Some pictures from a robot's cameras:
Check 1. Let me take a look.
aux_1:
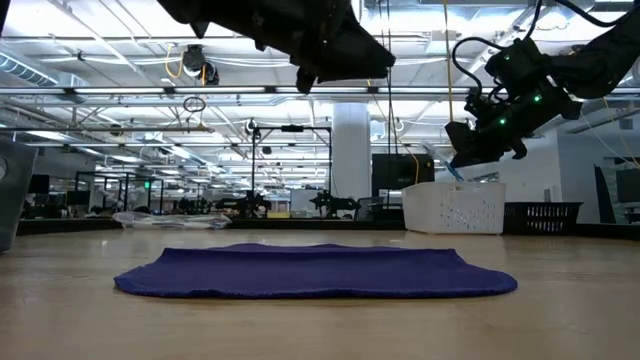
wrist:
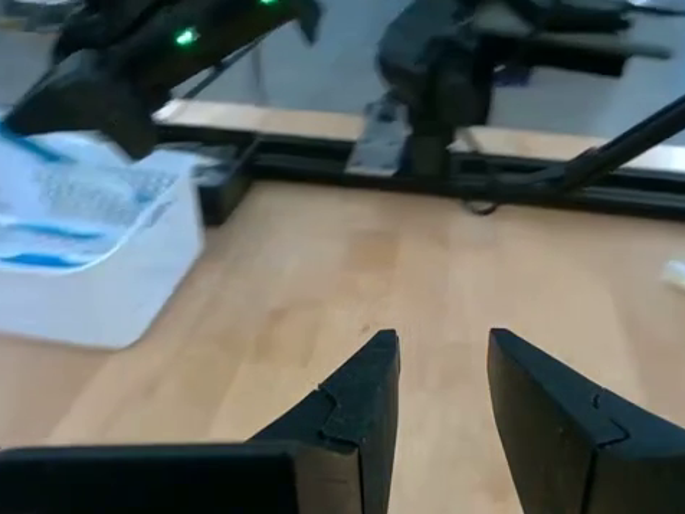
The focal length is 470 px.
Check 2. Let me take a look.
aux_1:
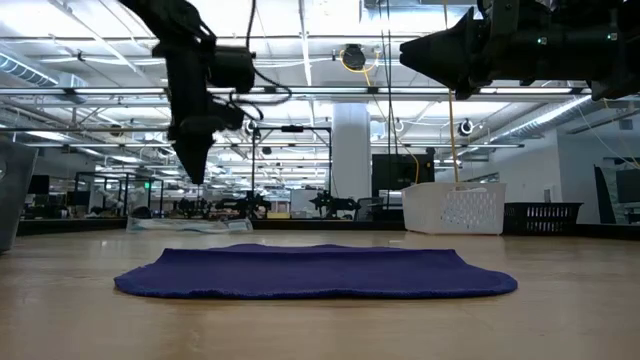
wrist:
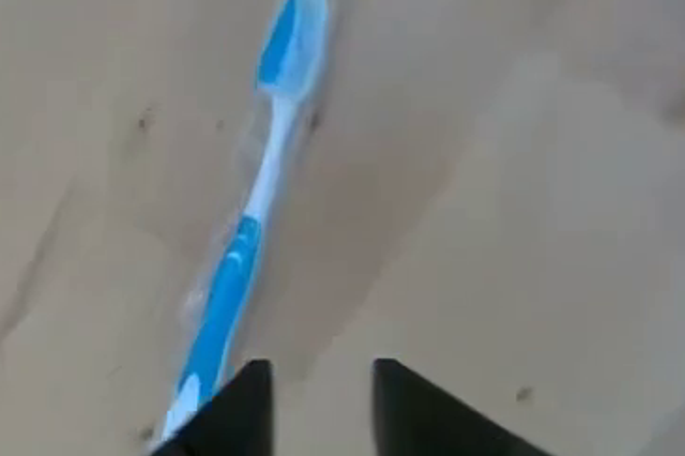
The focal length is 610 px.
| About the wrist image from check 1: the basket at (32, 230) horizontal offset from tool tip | 31.4 cm left |
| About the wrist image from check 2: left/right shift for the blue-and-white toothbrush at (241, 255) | 1.7 cm left |
